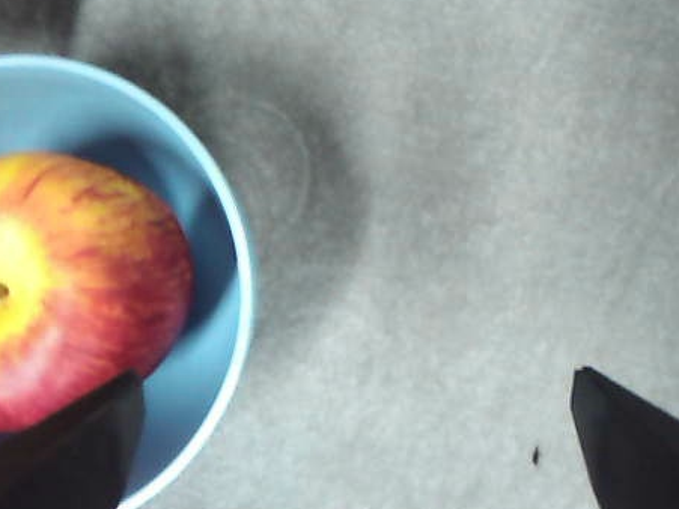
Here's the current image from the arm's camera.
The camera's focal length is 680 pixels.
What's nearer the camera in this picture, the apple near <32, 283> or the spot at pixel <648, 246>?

apple near <32, 283>

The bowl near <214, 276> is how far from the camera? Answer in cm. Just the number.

21.4

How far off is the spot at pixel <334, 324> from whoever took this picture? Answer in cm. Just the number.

21.8

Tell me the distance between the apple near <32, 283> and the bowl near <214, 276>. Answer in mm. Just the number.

62

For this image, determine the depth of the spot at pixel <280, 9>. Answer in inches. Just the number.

8.6

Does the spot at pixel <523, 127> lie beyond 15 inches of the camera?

No.

